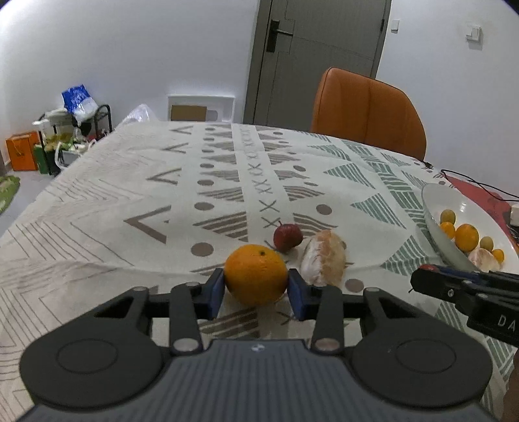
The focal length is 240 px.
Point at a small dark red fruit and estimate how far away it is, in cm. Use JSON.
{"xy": [287, 238], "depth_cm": 20.1}
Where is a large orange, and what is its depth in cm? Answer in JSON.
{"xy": [255, 274], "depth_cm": 13.8}
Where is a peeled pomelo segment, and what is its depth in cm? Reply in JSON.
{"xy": [323, 258], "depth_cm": 18.2}
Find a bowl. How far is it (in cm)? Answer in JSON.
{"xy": [435, 201], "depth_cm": 28.5}
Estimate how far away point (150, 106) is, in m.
1.458
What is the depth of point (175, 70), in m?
1.325
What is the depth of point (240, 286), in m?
0.141
